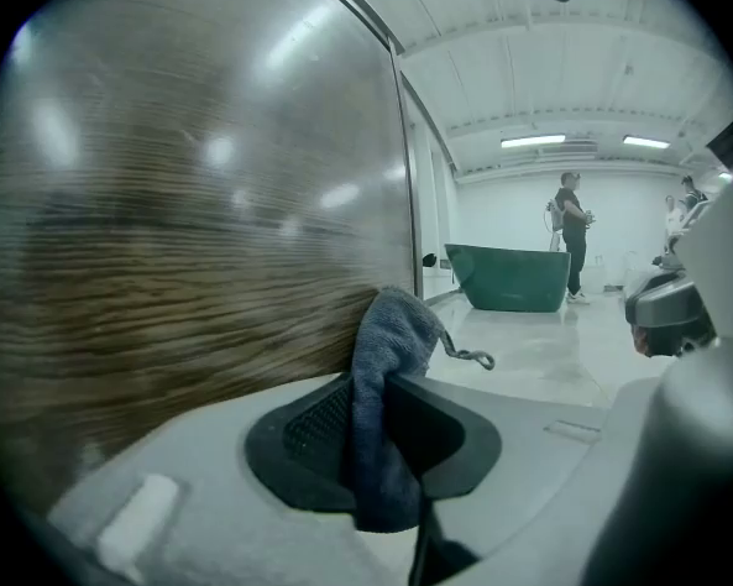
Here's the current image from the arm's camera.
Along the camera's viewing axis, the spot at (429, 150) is 207 centimetres out.
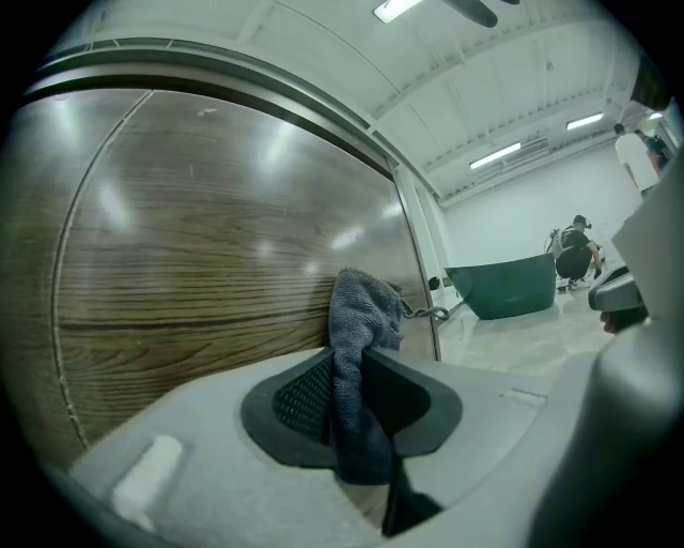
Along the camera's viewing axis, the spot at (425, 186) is 318 centimetres out.
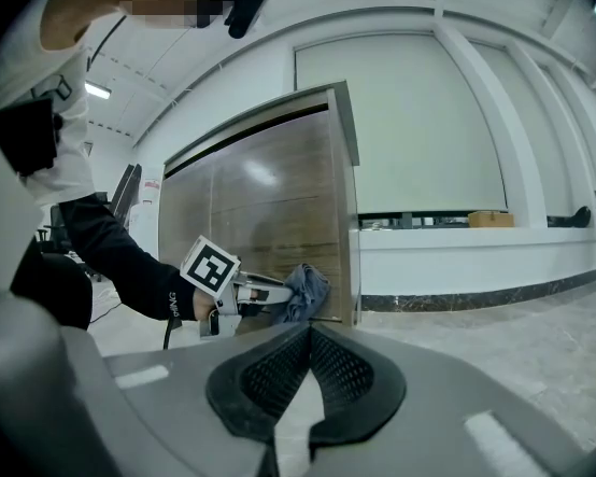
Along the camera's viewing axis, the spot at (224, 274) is 22 centimetres out.
